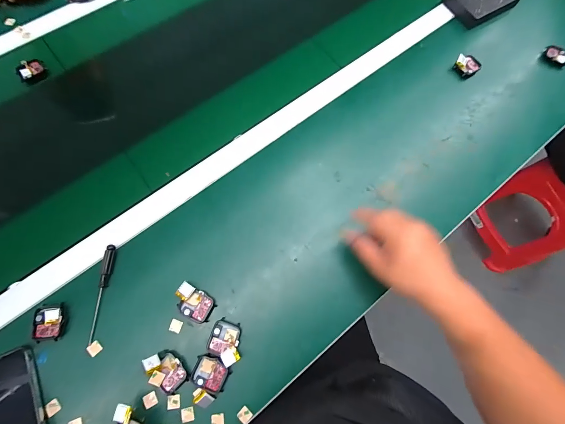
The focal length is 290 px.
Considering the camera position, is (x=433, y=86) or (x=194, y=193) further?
(x=433, y=86)

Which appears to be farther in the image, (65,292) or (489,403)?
(65,292)

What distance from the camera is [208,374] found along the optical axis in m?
0.381

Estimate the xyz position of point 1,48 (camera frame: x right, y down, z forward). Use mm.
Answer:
(-536, -311, 549)

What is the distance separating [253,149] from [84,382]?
40.3 centimetres

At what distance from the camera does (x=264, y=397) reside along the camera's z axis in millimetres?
382

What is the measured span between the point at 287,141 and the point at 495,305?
1.174 metres

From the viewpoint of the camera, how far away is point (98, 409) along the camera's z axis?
1.221 feet

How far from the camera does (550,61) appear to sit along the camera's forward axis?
0.560 metres

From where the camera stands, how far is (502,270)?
3.658 ft

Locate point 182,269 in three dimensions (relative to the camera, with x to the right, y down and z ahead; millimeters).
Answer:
(-150, 87, 433)

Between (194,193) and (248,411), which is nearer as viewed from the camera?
(248,411)

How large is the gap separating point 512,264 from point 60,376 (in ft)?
4.438

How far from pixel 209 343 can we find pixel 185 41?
571 mm

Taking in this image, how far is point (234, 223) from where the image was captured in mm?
449

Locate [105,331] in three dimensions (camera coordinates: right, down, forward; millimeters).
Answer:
(-243, 164, 396)

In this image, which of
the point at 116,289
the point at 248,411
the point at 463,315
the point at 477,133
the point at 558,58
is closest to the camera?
the point at 463,315

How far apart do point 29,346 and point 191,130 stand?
381mm

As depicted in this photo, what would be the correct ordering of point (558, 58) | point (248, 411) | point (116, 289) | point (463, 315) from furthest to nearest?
point (558, 58)
point (116, 289)
point (248, 411)
point (463, 315)

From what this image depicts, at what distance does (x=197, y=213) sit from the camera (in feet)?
1.483

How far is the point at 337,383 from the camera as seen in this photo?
441 millimetres

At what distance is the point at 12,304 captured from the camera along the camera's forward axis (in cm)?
39.8

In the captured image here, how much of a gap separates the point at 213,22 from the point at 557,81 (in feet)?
2.268
